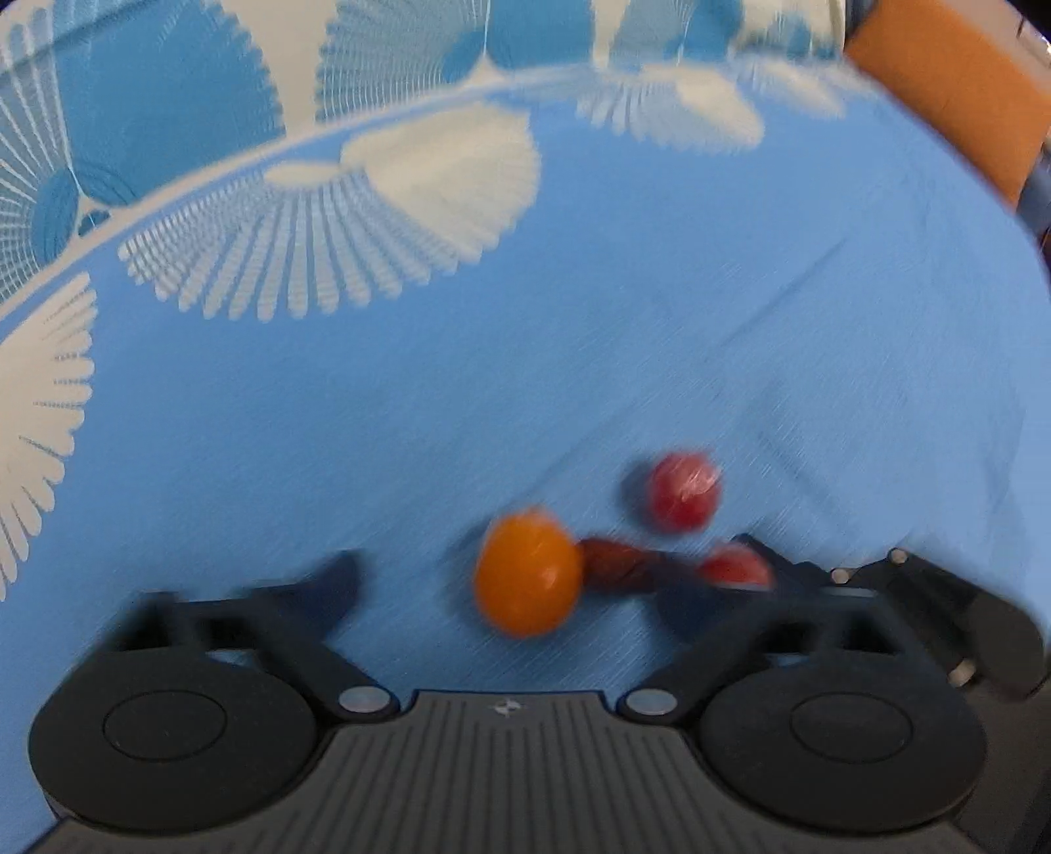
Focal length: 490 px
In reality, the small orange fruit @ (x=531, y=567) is 3.4 centimeters wide.
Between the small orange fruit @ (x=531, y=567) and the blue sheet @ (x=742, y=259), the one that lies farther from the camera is the blue sheet.
